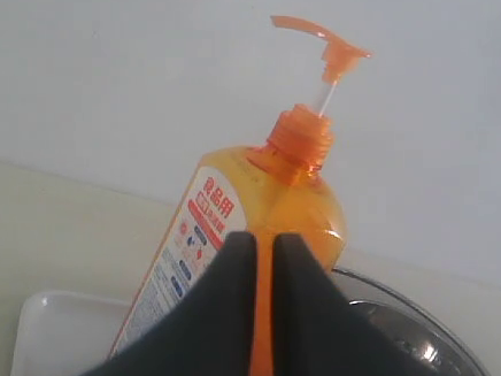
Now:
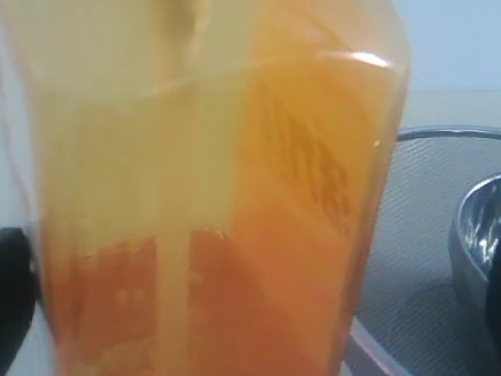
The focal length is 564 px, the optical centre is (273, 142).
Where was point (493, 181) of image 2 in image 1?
[358, 302]
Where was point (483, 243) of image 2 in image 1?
hidden
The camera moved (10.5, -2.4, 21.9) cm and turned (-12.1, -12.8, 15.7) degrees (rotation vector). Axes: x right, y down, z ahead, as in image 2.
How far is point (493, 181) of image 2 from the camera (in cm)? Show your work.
Match in image 1: (358, 302)
Lens distortion: small
Without the rotation = (358, 302) rotated by (12.1, 12.8, -15.7) degrees = (514, 139)
Parallax in y = 139 - 181 = -42 px
Pixels from centre = 139 - 142 = -3 px
Depth = (focal length · move down - pixels from centre · move ahead) / parallax = (564 · (-2.4) - (-3) · 21.9) / (-42) = (-1353.6 - (-65.7)) / (-42) = -1287.9 / (-42) = 30.7 cm
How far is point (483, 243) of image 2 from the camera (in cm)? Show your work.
Match in image 1: hidden, so can't triangulate
Depth ≈ 28.5 cm
